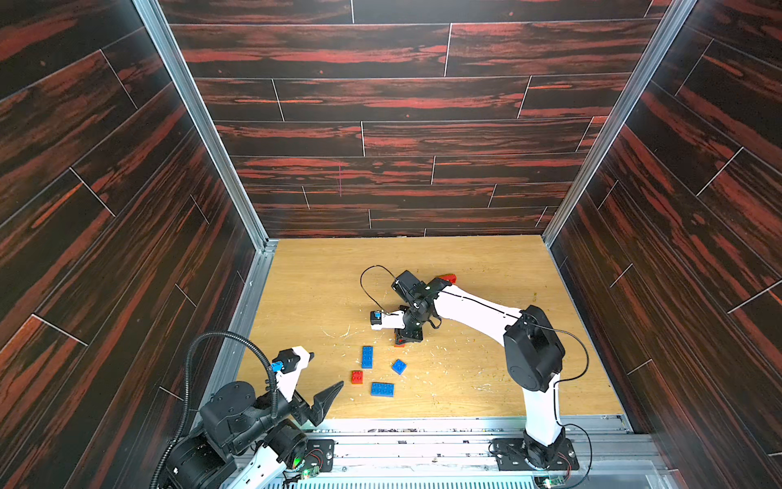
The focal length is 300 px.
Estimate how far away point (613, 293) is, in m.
0.897
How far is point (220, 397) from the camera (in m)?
0.447
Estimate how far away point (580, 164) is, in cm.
99.2
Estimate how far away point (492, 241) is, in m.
1.233
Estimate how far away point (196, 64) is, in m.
0.767
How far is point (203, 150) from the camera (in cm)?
90.3
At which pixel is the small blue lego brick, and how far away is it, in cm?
(399, 366), 88.4 cm
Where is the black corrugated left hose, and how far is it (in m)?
(196, 340), 0.485 m
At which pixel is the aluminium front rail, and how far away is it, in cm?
(373, 453), 76.9 cm
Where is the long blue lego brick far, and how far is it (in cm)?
(366, 360), 89.5 cm
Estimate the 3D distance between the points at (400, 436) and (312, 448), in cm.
22.8
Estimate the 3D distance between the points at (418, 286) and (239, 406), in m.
0.450
